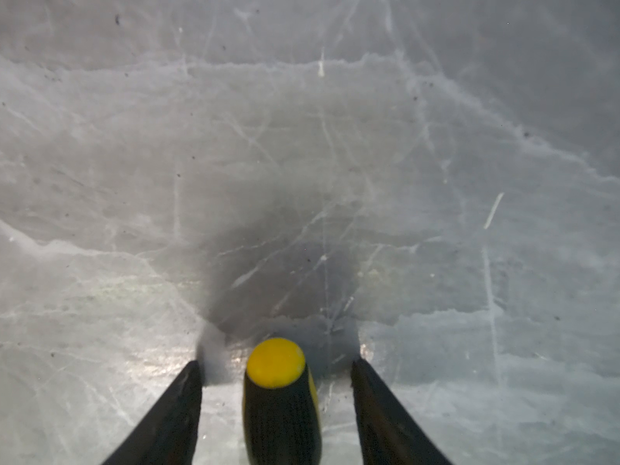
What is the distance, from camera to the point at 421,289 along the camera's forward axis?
0.319 feet

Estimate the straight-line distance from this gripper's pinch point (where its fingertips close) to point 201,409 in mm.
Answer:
33

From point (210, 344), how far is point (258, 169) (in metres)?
0.062

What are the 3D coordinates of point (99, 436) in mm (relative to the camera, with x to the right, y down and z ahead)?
(-83, 75, 95)

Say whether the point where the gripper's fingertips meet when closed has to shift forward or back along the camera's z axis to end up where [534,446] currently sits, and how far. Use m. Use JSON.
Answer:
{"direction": "forward", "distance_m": 0.021}

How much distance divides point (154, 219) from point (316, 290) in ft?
0.195

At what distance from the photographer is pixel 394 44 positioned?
8.0 centimetres

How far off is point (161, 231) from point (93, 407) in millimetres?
72

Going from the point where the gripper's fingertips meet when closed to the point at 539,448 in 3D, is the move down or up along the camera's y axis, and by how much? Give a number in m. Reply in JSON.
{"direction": "down", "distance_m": 0.031}

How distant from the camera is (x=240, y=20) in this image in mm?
73

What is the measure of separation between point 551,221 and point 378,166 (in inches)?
2.39

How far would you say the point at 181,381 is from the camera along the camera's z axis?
0.078 meters

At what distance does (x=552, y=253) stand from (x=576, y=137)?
3.5 cm

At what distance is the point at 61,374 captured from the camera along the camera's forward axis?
88 millimetres

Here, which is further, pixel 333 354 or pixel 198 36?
pixel 333 354

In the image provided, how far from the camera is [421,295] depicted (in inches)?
3.84

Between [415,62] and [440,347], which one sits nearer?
[415,62]

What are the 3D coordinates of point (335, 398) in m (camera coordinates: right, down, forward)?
(0.009, 0.059, 0.102)

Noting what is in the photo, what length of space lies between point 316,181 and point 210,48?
0.049 meters

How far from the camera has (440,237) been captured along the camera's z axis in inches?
3.70

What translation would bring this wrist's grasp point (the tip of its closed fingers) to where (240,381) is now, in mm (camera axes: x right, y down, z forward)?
(-13, 5, 2)

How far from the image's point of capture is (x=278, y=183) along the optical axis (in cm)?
8.4

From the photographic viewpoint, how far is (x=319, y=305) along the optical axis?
9.4cm

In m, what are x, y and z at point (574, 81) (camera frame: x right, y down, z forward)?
(0.079, -0.043, 0.089)

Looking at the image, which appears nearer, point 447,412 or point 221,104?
point 221,104
